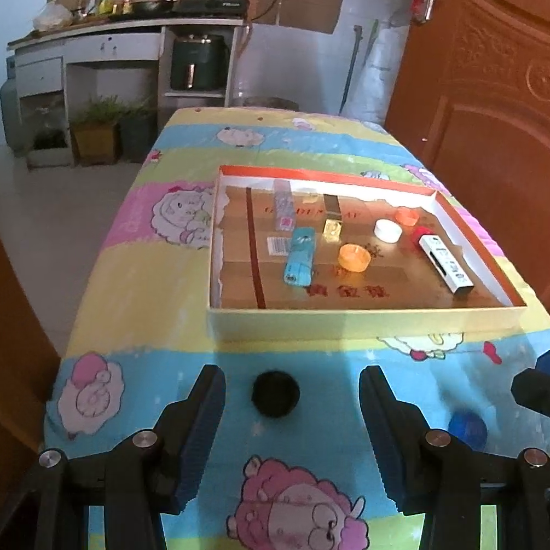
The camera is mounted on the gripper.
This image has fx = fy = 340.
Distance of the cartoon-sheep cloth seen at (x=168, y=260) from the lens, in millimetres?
~291 mm
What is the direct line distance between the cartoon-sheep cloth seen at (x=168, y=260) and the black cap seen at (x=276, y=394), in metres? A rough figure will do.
~0.16 m
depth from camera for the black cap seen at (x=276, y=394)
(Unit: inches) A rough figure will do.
~8 in
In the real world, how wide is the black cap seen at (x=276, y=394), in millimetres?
~32 mm
